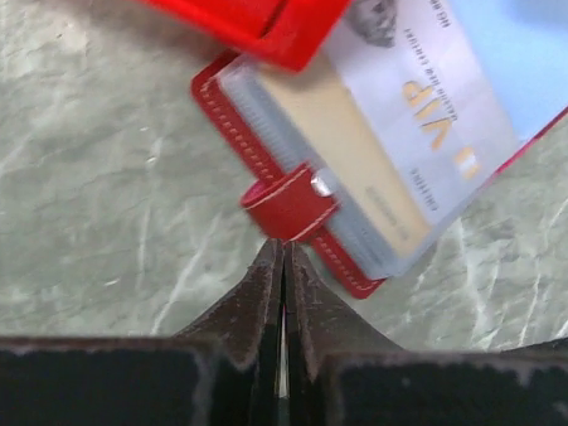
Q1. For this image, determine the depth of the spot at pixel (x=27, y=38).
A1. 15.1 centimeters

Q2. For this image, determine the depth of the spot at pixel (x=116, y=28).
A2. 15.7 centimeters

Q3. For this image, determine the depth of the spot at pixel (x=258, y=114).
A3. 16.7 centimeters

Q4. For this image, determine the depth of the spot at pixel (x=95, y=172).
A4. 16.3 centimeters

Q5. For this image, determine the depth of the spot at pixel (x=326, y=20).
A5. 12.8 centimeters

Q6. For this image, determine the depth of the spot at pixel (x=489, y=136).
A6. 18.3 centimeters

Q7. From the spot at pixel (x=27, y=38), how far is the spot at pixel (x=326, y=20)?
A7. 9.4 centimeters

